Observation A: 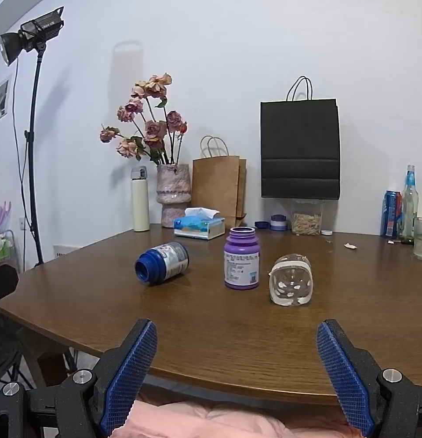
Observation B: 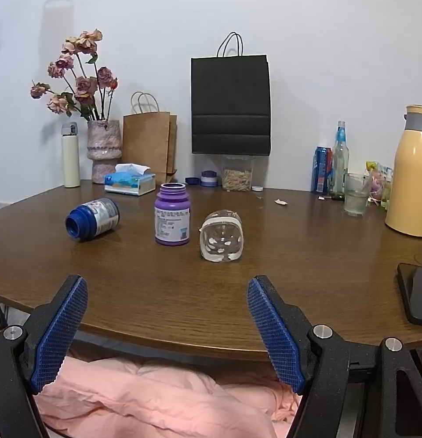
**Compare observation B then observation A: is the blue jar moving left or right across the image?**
right

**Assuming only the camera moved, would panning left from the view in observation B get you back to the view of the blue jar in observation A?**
yes

